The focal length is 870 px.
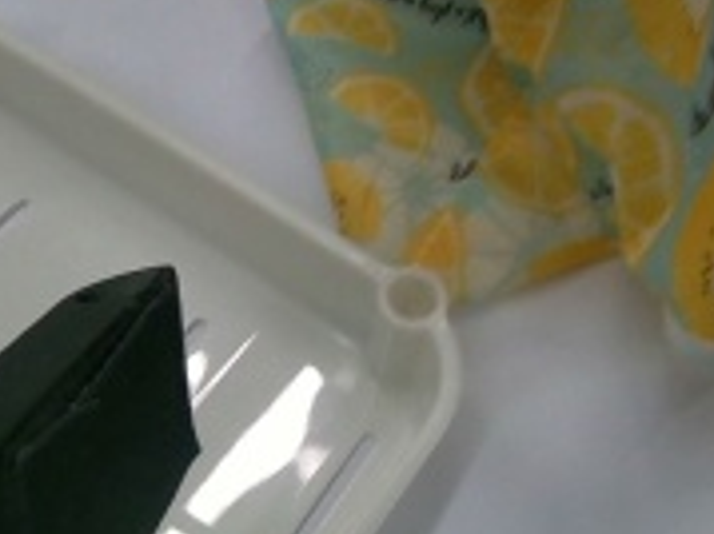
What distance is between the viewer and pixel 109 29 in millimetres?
290

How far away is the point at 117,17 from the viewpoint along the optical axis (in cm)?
29.3

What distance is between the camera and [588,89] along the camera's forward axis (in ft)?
0.653

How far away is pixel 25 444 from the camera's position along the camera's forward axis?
0.068m

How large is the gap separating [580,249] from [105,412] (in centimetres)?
18.1

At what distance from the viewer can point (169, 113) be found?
0.903ft

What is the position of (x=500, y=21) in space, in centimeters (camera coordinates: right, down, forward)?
(3.6, -6.1, 21.2)

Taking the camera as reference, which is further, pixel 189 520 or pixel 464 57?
pixel 464 57

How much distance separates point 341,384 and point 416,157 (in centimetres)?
6.6

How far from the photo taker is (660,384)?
0.776 feet

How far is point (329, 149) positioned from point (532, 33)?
69 millimetres

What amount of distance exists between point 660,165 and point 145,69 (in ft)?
0.553

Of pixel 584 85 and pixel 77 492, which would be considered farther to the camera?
pixel 584 85

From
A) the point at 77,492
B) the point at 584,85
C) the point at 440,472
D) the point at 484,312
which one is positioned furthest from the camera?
the point at 484,312

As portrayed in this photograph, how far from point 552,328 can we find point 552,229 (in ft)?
0.097

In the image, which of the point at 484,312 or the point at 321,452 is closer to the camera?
the point at 321,452

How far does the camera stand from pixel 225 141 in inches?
10.67

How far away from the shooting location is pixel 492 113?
242mm

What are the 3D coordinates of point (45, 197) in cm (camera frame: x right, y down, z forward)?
(-8.8, -2.0, 25.5)

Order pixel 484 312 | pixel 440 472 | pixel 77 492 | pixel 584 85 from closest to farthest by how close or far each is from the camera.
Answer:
pixel 77 492 → pixel 584 85 → pixel 440 472 → pixel 484 312

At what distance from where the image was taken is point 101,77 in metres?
0.281

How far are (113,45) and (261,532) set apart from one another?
0.537 ft

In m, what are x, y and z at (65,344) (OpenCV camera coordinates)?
(-0.026, 0.007, 0.081)
